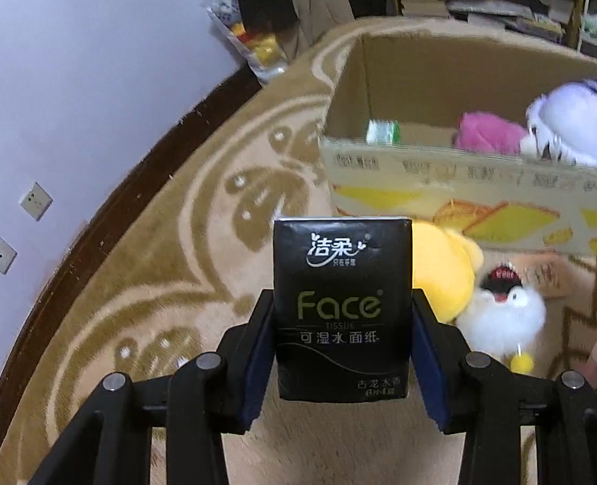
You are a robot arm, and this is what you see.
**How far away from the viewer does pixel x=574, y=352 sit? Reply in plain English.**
Roughly 17.3 cm.

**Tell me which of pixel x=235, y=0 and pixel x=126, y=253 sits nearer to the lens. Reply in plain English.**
It's pixel x=126, y=253.

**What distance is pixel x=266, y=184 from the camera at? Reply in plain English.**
Close to 34.2 cm.

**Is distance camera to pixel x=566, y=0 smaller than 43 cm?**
no

